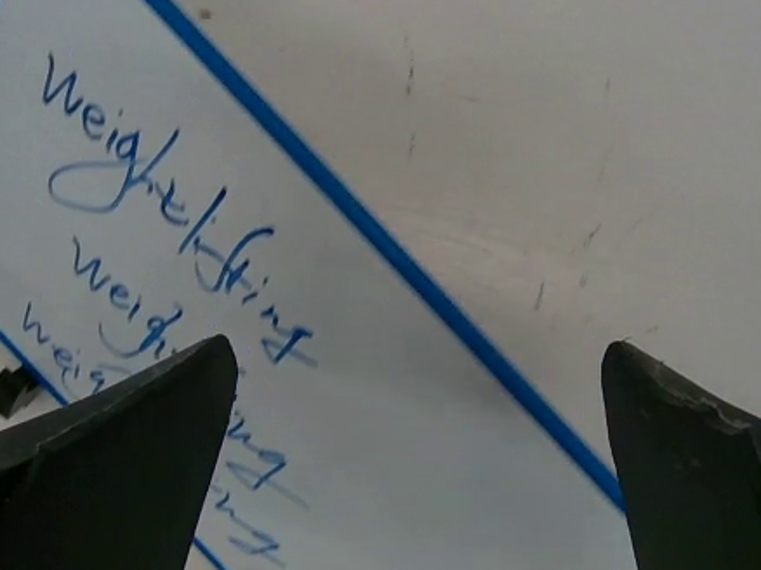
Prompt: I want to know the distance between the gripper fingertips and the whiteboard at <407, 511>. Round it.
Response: The gap from the gripper tips to the whiteboard at <407, 511> is around 12 cm.

